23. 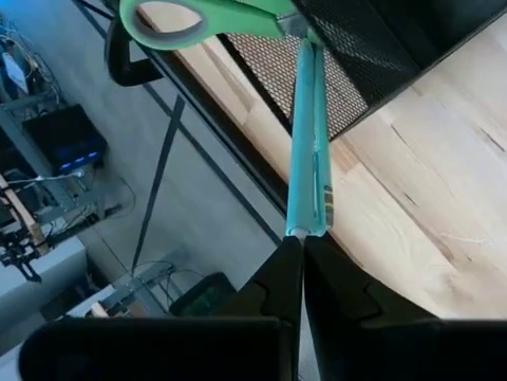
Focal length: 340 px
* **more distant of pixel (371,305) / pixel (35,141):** Pixel (35,141).
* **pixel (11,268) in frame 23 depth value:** 3.50 m.
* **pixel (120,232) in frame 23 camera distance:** 3.96 m.
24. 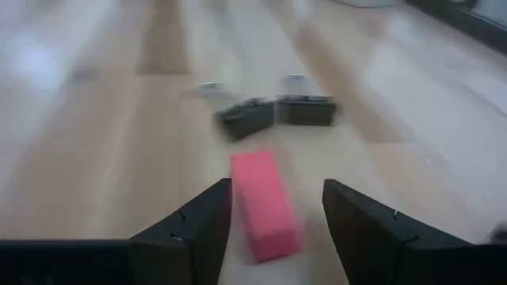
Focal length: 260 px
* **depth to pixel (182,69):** 0.19 m.
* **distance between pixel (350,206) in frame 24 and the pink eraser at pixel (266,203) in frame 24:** 0.04 m.
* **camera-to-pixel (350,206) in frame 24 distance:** 0.08 m.
